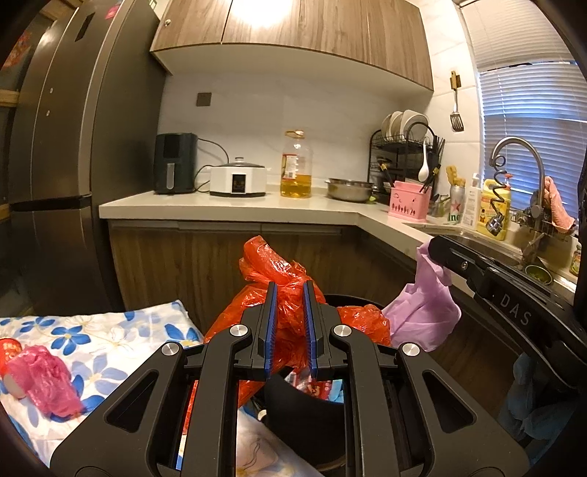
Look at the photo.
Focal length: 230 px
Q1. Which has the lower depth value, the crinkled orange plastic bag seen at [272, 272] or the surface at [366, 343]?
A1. The surface at [366, 343].

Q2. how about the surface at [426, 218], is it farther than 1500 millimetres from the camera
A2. No.

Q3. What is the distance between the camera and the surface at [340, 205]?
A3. 943 millimetres.

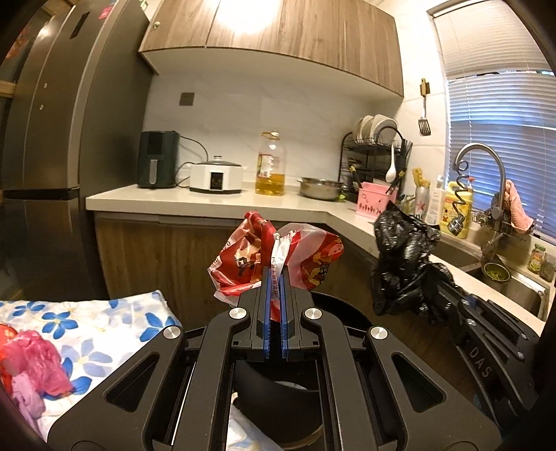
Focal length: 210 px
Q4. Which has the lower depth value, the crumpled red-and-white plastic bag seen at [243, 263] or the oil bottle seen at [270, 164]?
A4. The crumpled red-and-white plastic bag.

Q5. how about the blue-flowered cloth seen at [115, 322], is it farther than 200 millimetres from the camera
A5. Yes.

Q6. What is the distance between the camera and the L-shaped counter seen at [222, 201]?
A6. 777 millimetres.

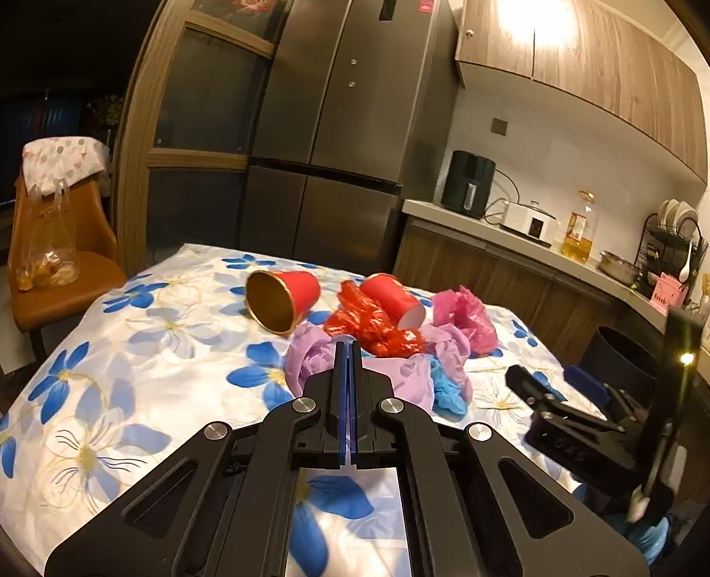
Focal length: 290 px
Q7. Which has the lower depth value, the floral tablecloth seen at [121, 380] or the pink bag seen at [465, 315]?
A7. The floral tablecloth.

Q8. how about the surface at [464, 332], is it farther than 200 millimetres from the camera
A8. Yes.

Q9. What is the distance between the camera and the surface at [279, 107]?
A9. 986 millimetres.

